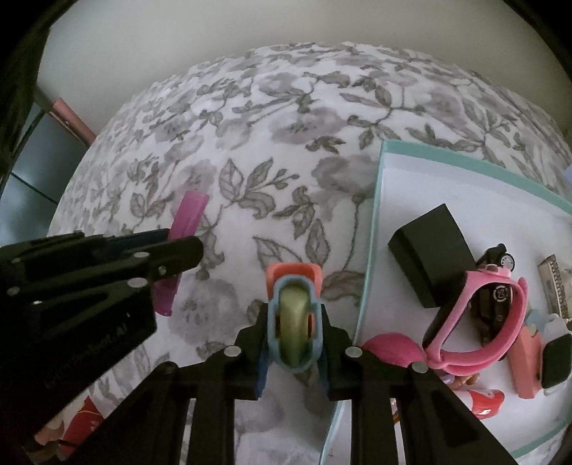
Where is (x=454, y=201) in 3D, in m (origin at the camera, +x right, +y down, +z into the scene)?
(0.127, -0.039, 0.133)

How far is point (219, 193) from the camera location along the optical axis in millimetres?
189

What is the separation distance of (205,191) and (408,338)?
202 millimetres

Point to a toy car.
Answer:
(501, 256)

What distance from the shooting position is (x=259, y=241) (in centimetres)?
16.4

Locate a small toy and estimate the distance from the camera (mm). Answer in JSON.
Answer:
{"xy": [293, 322], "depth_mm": 80}

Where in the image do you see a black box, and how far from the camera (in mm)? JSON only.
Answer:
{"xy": [434, 250], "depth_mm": 101}

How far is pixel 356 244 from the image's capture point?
0.15 meters

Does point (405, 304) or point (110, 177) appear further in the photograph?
point (110, 177)

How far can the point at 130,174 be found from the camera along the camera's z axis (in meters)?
0.25

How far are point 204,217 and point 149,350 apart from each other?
0.440 ft

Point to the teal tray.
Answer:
[371, 222]

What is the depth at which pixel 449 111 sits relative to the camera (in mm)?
159

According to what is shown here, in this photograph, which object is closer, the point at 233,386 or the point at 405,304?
the point at 233,386

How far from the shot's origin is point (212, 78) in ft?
0.99

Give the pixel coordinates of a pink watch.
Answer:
(490, 322)

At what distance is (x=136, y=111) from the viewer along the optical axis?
1.230 ft

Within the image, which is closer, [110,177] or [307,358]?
[307,358]

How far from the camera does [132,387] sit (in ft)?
0.48

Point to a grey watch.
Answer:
[556, 361]

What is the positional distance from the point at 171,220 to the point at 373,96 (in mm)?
253

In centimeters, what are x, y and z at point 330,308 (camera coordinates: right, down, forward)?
(2.6, 3.6, 13.6)

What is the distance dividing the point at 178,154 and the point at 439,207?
0.905ft
